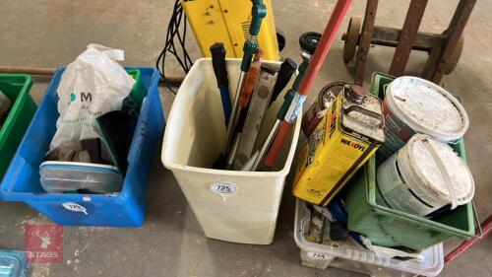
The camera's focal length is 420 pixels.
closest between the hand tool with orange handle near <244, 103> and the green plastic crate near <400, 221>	the green plastic crate
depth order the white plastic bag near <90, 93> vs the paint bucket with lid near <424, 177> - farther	the white plastic bag
